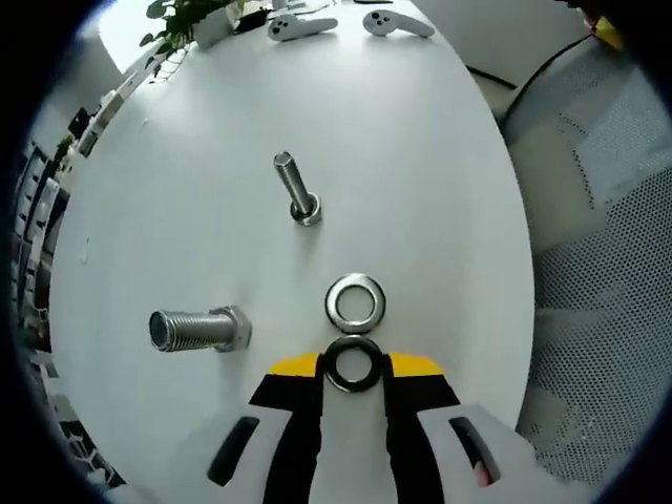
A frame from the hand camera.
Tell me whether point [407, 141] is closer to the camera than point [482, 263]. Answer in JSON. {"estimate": false}
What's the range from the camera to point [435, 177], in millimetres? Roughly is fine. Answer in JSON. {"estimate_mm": 154}
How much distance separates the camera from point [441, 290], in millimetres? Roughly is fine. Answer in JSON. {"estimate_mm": 132}
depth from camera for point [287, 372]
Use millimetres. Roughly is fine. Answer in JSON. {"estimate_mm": 85}
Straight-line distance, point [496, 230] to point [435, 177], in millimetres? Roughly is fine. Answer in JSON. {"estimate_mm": 62}
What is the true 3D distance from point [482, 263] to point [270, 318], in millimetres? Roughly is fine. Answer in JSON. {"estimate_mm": 147}
